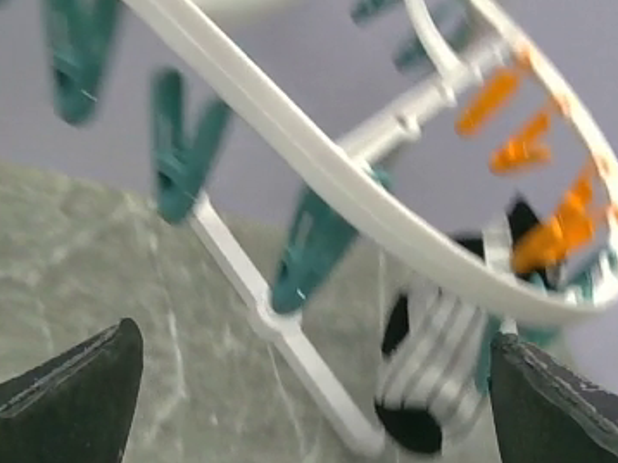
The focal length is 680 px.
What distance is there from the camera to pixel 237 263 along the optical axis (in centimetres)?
79.2

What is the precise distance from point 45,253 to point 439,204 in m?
0.501

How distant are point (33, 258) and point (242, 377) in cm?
24.2

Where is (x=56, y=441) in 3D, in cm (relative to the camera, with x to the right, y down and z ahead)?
(-4.0, 3.3, 10.7)

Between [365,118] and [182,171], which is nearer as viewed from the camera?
[182,171]

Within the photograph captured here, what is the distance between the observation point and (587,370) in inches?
40.79

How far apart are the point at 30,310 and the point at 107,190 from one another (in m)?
0.197

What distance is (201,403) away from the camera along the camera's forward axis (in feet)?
2.179

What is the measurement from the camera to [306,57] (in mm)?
733

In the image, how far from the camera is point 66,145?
0.766m

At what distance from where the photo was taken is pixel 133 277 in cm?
73.1

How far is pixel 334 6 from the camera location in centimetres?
69.6

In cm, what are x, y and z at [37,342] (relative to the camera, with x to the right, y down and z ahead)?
(-24.9, 10.3, 62.7)

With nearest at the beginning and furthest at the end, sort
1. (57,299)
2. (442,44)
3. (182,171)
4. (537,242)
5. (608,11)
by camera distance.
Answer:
(182,171)
(442,44)
(537,242)
(57,299)
(608,11)

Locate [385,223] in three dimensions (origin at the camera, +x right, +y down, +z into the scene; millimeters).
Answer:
(26, -2, 223)

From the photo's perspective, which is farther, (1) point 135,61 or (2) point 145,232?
(2) point 145,232

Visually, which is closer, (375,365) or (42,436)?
(42,436)

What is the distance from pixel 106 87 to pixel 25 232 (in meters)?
0.172

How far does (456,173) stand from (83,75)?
0.666 meters

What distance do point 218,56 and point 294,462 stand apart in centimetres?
53.3

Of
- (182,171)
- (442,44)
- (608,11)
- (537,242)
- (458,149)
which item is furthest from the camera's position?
(458,149)

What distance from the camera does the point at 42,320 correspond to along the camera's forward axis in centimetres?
64.5

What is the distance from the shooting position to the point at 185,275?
2.515ft
